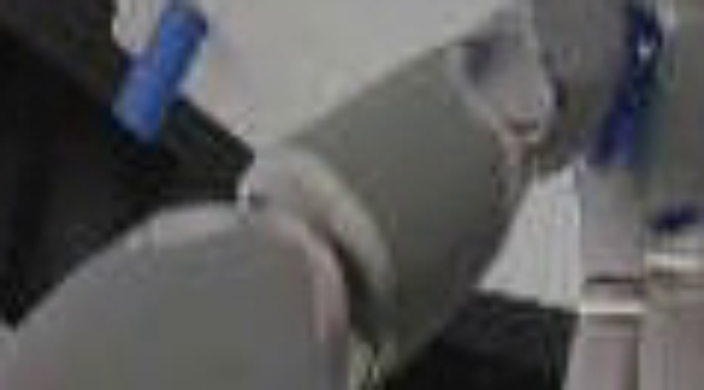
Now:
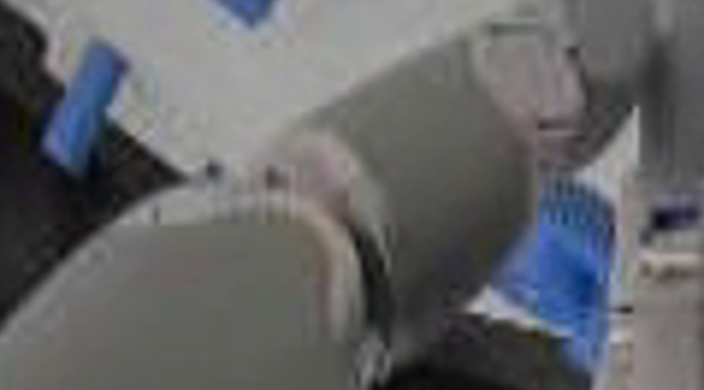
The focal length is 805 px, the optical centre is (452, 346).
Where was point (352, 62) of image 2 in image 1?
[482, 9]
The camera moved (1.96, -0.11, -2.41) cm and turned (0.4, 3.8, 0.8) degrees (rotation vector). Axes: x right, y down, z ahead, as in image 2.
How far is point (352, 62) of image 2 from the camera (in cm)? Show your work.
Same point in image 1: (482, 9)
Lens distortion: too large to triangulate
Depth by eye ~ 19.5 cm
